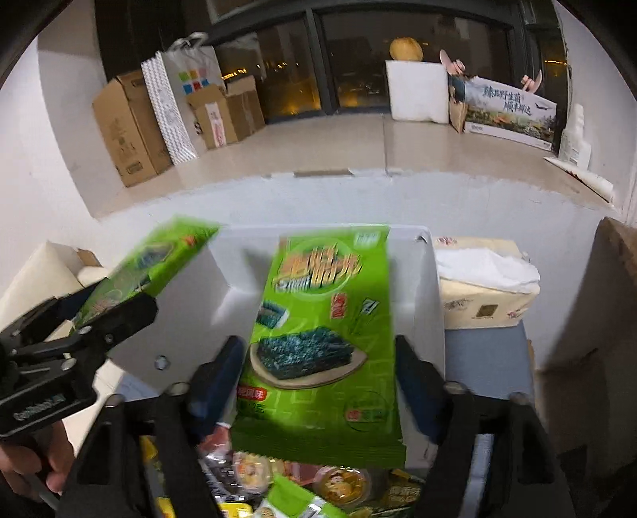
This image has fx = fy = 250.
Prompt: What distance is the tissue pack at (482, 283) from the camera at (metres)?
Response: 0.198

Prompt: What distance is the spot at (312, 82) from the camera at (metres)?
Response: 0.653

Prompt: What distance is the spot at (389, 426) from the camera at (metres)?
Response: 0.078

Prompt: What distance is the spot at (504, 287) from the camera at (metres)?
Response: 0.190

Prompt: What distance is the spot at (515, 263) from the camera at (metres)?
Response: 0.185

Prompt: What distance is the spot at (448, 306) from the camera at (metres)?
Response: 0.228

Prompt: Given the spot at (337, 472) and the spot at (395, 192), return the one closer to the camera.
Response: spot at (337, 472)

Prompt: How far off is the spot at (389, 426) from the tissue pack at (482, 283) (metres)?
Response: 0.188

